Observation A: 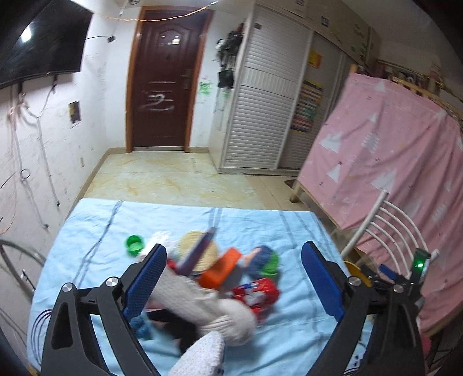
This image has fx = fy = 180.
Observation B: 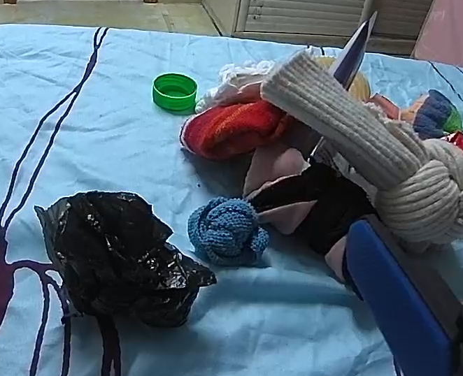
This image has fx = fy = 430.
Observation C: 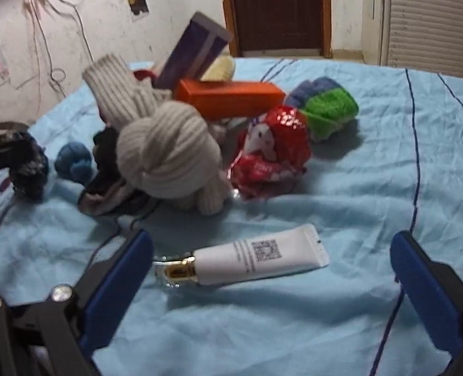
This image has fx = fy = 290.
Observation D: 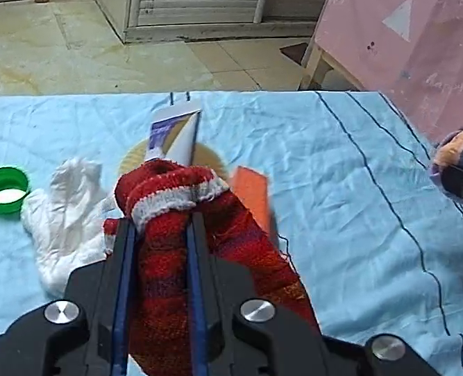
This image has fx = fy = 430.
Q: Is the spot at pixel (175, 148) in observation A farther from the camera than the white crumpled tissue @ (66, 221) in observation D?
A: Yes
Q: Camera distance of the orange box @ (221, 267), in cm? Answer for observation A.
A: 22.3 centimeters
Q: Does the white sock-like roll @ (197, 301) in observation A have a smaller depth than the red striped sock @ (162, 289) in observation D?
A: No
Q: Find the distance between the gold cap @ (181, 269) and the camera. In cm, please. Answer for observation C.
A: 13.7 centimeters
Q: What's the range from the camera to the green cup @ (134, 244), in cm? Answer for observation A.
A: 26.3 centimeters
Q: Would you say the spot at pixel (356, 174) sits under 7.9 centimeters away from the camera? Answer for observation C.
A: No
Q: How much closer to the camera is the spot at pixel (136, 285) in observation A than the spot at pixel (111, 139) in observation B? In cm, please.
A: 20.1 centimeters
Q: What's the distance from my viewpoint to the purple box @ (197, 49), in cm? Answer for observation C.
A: 21.2 centimeters
